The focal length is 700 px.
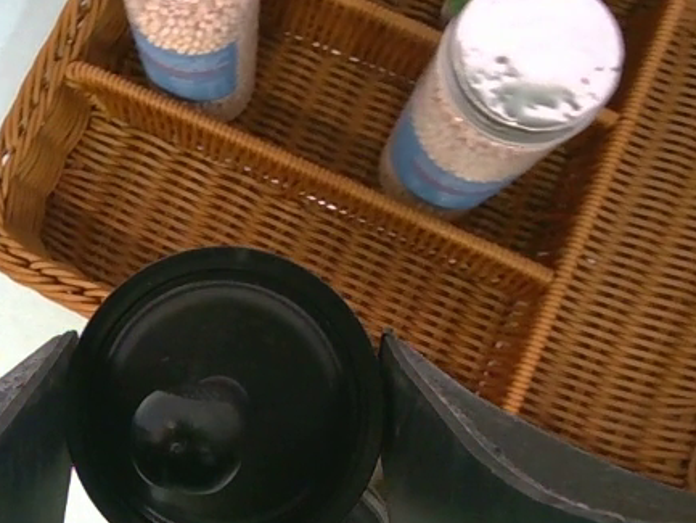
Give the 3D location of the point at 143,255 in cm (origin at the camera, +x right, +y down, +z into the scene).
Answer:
(-11.1, -0.4, 36.4)

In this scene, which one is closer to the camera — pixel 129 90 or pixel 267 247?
pixel 129 90

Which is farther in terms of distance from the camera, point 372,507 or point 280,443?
point 372,507

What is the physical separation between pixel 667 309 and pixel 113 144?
31.1 centimetres

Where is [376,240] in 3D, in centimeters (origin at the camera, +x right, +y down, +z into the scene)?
(1.4, -1.1, 38.5)

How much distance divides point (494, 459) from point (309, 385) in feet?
0.159

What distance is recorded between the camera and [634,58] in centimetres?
37.0

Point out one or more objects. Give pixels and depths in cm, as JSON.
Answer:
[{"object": "white black-capped bottle", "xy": [224, 403], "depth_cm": 11.9}, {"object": "brown wicker divided tray", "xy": [674, 226], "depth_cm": 40.4}]

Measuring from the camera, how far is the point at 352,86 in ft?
1.311

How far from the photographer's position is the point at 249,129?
1.269 feet

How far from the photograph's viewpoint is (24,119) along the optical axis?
0.316m

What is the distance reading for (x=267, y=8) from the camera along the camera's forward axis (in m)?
0.371

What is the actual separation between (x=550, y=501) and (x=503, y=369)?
0.924ft

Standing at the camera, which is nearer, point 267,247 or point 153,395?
point 153,395

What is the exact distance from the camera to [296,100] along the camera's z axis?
39.2cm

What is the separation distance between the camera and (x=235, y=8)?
0.272m

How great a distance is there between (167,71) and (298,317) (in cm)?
21.6

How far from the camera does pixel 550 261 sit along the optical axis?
0.353 metres
